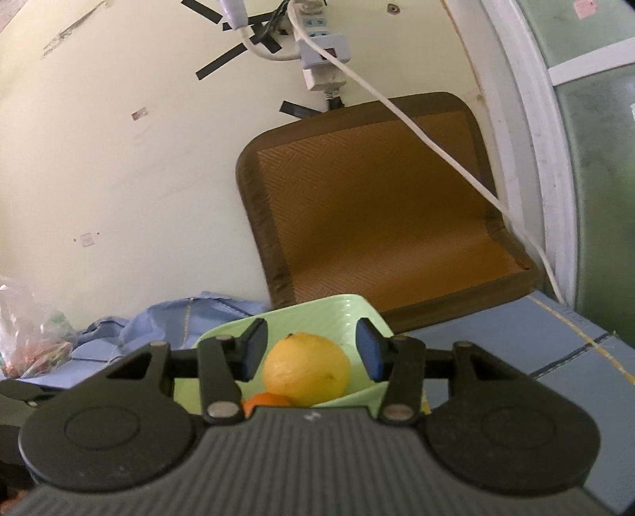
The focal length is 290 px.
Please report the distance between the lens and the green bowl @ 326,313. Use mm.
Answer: approximately 306 mm
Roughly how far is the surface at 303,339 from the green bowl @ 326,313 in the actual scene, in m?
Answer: approximately 0.100 m
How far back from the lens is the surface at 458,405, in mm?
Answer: approximately 53 mm
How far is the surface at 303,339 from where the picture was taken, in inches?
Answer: approximately 8.2 in
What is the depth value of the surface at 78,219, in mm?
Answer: approximately 454 mm
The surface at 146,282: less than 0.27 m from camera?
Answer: no
